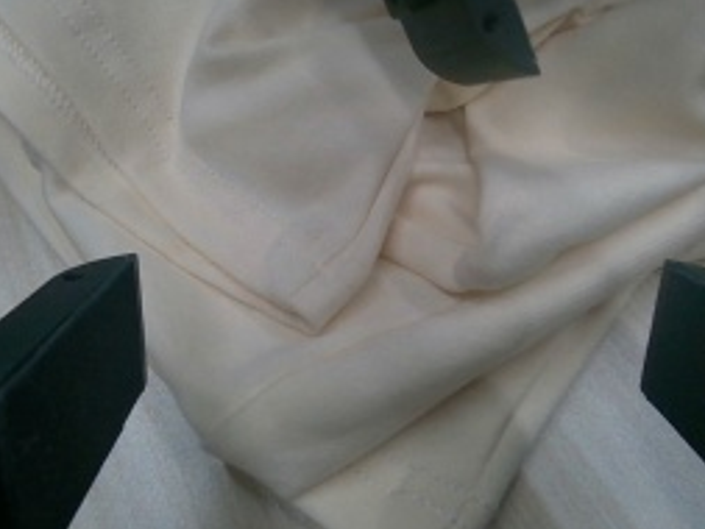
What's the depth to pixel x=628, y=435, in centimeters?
12.7 cm.
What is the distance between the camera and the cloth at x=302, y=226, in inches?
5.7 in.
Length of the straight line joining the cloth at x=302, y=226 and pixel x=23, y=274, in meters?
0.069 m.
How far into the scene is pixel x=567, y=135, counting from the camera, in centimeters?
14.3 cm.
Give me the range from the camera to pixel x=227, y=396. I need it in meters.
0.123 m.
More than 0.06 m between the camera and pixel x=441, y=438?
Yep.
